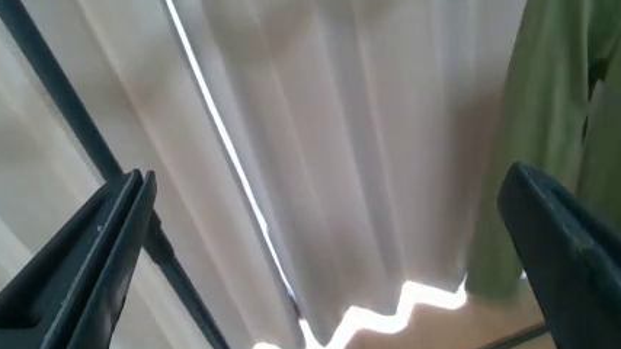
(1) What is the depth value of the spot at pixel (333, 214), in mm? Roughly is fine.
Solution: 883 mm.
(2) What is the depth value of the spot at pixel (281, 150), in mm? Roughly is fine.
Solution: 772 mm.
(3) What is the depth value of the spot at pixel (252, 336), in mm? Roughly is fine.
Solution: 1041 mm.
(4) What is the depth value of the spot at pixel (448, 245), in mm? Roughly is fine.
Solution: 1024 mm.
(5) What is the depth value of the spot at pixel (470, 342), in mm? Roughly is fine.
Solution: 1099 mm.
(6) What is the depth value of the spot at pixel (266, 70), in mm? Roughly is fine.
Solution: 685 mm.
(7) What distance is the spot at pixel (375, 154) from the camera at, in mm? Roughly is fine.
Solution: 824 mm.
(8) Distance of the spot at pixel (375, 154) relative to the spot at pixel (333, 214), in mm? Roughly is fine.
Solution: 142 mm.
